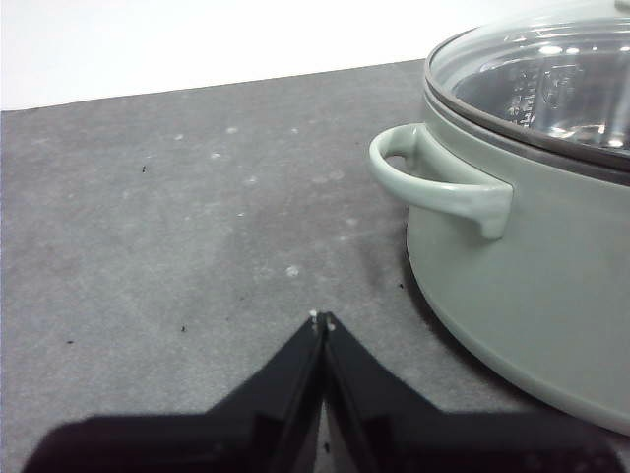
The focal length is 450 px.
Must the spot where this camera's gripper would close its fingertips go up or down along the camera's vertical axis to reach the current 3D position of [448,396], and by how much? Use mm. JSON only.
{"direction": "down", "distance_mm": 56}

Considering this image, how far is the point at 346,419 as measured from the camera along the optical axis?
87 millimetres

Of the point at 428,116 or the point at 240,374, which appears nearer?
the point at 428,116

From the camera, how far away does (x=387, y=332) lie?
0.27 meters

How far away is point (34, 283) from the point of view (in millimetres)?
337

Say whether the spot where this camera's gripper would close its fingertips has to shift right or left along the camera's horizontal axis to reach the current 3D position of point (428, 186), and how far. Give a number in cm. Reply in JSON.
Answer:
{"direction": "right", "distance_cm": 4.3}

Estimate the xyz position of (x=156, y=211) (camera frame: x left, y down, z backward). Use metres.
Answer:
(0.152, -0.023, -0.410)

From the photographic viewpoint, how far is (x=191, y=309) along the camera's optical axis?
30.0 centimetres

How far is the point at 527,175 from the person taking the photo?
0.543 ft

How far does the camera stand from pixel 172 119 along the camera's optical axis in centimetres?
60.2

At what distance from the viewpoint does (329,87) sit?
2.132 feet

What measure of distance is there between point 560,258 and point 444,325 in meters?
0.11

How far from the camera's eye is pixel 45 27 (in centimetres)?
63.5

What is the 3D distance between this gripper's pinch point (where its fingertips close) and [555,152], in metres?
0.10

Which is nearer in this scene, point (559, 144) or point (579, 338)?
point (559, 144)

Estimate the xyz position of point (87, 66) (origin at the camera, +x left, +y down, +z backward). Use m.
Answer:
(0.352, -0.255, -0.672)

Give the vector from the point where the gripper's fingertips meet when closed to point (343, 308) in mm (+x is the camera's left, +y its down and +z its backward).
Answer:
(-14, 20, -158)

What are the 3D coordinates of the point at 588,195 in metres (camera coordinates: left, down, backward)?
(-0.091, -0.014, -0.153)

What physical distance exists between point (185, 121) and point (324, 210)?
0.30 meters

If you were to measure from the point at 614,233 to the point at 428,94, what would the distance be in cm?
10.3

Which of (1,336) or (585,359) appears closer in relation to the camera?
(585,359)

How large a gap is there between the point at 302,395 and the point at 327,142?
17.07 inches

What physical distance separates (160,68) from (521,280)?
2.188ft

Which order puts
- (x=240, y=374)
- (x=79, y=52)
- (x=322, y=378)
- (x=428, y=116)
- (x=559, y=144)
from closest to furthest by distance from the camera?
(x=322, y=378), (x=559, y=144), (x=428, y=116), (x=240, y=374), (x=79, y=52)

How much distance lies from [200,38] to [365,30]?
0.26m

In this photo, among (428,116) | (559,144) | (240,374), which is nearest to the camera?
(559,144)

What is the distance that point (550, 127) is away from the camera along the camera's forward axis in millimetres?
322
